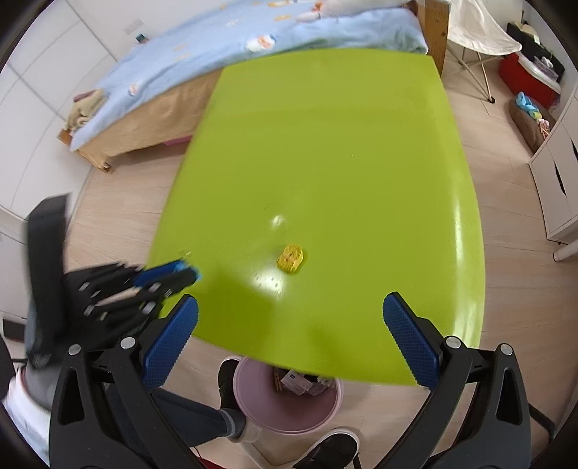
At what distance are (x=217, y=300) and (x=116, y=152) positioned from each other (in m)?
1.26

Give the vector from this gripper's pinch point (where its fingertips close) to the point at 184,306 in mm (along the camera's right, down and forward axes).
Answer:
(-50, -2, -36)

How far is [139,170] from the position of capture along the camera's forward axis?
41.37 inches

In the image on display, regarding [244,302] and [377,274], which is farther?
[244,302]

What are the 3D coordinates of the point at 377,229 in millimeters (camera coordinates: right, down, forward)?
(94, -5, 221)

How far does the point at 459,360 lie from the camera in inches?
2.01

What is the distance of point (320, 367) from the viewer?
0.19m

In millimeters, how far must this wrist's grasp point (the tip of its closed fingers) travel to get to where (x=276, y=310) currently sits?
101

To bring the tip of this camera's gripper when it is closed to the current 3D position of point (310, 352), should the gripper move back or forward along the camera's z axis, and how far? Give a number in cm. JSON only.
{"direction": "forward", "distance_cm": 6.7}

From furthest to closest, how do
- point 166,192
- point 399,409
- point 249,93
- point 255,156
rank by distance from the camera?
point 166,192
point 399,409
point 249,93
point 255,156

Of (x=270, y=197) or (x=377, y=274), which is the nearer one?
(x=377, y=274)

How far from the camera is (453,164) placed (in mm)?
224

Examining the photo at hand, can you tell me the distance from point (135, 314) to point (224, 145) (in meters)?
0.28

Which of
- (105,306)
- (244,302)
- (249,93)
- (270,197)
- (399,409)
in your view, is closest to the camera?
(105,306)

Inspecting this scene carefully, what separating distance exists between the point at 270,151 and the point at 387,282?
22.4 cm

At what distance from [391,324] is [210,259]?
0.725ft

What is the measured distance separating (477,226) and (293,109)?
0.31 metres

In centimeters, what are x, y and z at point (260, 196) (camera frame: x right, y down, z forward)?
(-3.5, -4.7, 27.2)

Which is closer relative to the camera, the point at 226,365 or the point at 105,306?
the point at 105,306

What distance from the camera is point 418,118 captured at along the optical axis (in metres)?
0.26

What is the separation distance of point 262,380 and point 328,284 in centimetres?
39.6

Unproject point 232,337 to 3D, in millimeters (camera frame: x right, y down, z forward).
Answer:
(-62, 114, 220)

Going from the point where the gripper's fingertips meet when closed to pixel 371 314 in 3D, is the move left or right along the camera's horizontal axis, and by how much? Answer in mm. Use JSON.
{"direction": "right", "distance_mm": 79}

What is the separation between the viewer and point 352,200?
240mm

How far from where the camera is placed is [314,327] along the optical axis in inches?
8.05

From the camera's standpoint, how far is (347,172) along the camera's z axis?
0.830 feet

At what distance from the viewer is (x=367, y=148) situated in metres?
0.26
